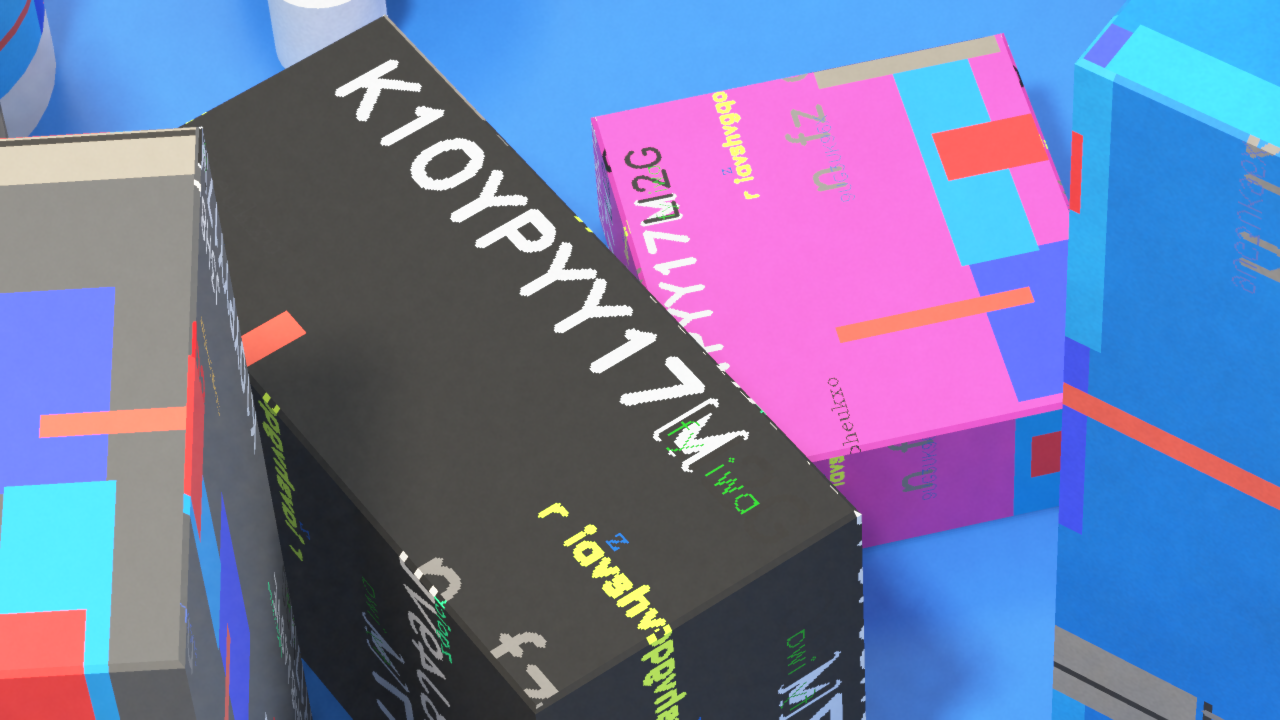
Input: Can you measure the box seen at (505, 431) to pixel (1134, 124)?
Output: approx. 14.9 cm
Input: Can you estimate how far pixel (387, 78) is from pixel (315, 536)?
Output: approx. 8.0 cm
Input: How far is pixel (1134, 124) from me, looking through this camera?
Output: approx. 60.7 cm
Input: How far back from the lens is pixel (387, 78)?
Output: approx. 76.9 cm
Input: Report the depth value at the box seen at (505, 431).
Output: approx. 72.1 cm
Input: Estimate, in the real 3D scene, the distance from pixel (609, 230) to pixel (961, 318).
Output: approx. 7.6 cm
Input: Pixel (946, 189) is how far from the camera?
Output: approx. 81.1 cm
